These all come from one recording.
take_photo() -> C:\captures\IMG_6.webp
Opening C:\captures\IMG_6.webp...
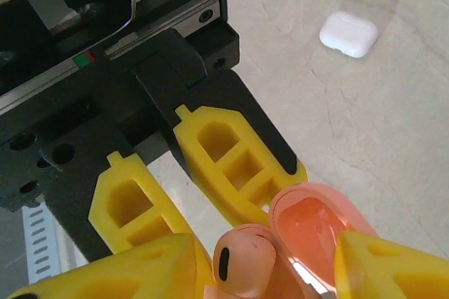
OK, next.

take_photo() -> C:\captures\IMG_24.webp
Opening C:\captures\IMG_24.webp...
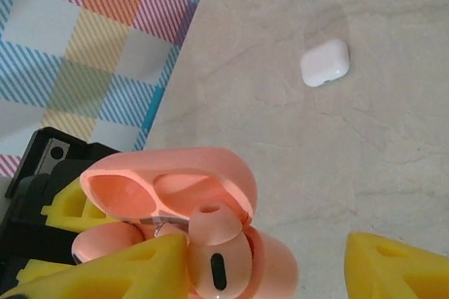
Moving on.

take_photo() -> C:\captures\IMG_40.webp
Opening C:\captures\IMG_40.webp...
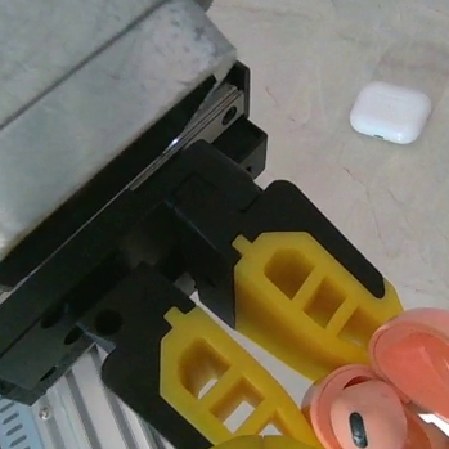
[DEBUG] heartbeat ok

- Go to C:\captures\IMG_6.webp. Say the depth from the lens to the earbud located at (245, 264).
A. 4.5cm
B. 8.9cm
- B
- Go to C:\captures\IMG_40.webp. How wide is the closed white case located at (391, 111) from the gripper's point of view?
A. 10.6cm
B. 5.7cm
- B
